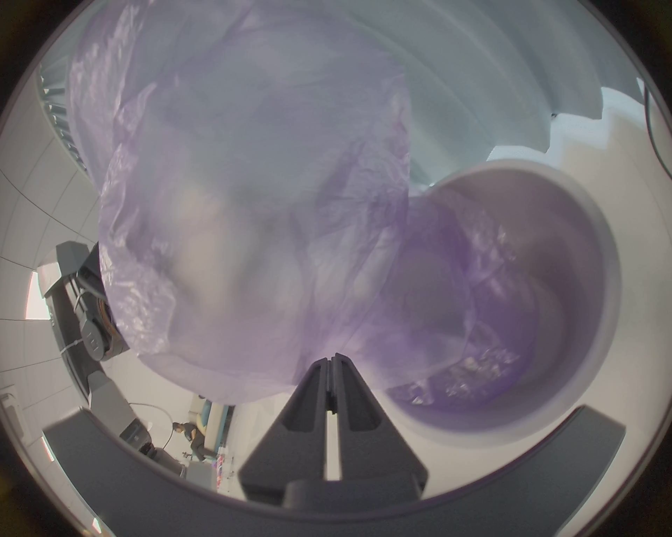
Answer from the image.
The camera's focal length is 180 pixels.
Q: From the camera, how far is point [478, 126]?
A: 282 mm
